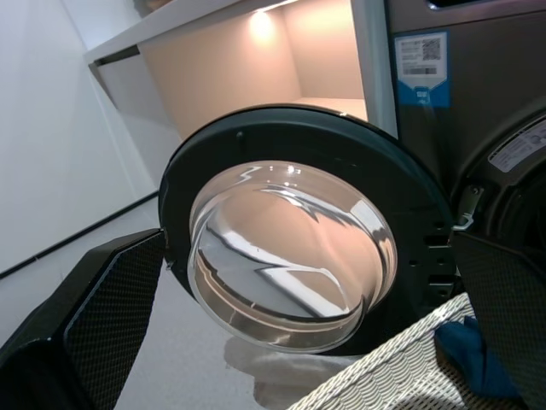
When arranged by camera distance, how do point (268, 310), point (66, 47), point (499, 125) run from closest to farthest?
point (499, 125) → point (268, 310) → point (66, 47)

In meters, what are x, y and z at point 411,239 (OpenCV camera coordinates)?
(0.163, 0.034, 0.385)

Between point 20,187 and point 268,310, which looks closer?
point 268,310

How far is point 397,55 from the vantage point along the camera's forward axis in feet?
1.114

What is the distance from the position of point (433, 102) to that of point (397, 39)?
7.3 cm

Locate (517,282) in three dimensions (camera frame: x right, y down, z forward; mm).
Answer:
(60, 18, 81)

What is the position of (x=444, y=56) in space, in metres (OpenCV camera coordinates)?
(0.163, -0.144, 0.309)

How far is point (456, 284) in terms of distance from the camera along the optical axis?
0.407 meters

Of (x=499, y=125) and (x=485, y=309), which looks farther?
(x=499, y=125)

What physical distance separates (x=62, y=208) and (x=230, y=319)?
1458mm

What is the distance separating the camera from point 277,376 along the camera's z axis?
72.5 cm

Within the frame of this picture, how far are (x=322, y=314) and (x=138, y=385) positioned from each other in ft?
2.006

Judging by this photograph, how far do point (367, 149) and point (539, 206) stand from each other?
0.177 m

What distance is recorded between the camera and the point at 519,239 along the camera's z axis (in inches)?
14.10

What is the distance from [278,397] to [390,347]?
423mm

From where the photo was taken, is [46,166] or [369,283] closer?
[369,283]

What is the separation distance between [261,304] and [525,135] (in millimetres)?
345

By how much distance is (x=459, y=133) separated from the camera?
1.119ft

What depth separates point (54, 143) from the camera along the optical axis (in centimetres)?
146.7

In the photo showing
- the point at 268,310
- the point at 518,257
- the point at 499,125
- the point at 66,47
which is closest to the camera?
the point at 518,257

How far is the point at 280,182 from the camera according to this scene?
1.189 feet

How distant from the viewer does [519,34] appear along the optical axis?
260mm

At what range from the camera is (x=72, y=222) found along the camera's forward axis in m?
1.618
